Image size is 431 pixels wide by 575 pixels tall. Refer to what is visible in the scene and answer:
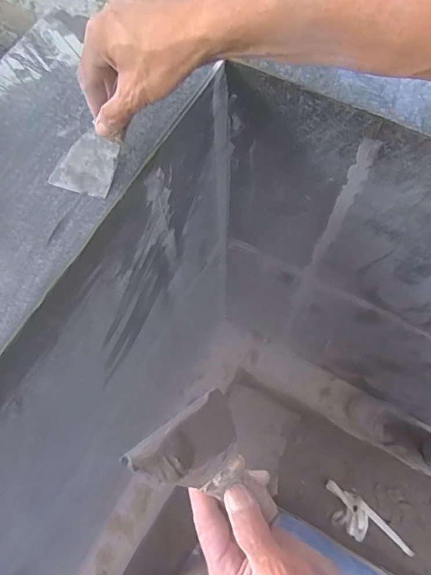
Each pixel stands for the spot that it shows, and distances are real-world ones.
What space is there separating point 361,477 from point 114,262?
50.70 inches

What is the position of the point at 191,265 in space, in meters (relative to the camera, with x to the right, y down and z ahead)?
(-0.043, -0.040, 0.824)

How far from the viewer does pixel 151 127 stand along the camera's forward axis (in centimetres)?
48.5

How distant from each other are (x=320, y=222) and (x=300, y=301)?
32.4 centimetres

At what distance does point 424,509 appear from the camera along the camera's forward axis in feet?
4.786

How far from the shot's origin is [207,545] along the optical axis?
0.334 m

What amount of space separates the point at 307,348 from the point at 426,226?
0.699 m

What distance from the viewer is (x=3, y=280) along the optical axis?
1.385 feet

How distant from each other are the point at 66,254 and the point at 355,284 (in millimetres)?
556

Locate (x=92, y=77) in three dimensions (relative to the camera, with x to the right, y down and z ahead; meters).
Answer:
(-0.106, -0.182, 0.397)

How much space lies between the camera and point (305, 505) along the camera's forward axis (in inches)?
55.60

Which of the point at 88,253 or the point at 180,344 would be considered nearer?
the point at 88,253

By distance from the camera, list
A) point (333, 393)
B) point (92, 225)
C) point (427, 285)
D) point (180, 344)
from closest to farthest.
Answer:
point (92, 225), point (427, 285), point (180, 344), point (333, 393)

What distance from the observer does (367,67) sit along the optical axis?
33.6 centimetres

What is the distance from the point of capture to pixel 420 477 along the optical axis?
4.743 ft

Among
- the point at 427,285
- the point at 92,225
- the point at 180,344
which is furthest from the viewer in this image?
the point at 180,344

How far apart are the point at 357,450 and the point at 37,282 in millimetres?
1336

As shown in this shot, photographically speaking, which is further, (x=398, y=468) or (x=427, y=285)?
(x=398, y=468)

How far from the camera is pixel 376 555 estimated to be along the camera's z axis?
1379 millimetres

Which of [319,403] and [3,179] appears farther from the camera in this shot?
[319,403]

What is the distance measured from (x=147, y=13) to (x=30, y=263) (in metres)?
0.235

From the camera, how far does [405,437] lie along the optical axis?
120.8cm

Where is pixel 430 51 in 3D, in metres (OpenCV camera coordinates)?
(0.145, -0.159, 0.308)
